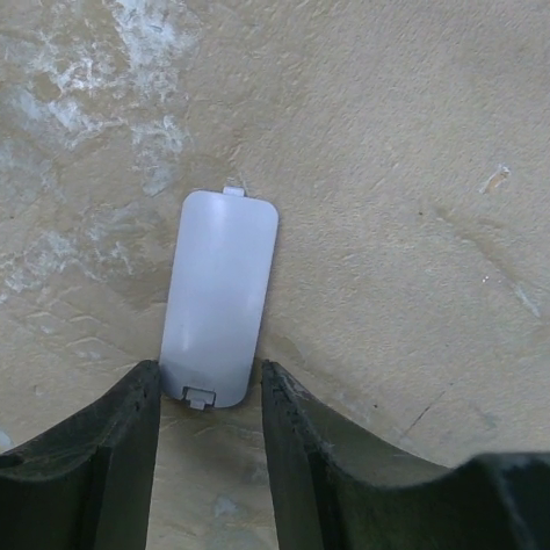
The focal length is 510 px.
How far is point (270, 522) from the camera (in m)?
0.165
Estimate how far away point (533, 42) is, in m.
0.133
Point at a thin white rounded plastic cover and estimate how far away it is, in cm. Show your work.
Position in the image: (230, 221)
Edges: (199, 409), (234, 188)
Size in the image = sqrt((234 - 199)**2 + (409 - 188)**2) = 224 px
True size ~ 6.5 cm
Distance = focal length * true size / size in the image = 510 * 6.5 / 224 = 14.8 cm
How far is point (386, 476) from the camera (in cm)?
6.5
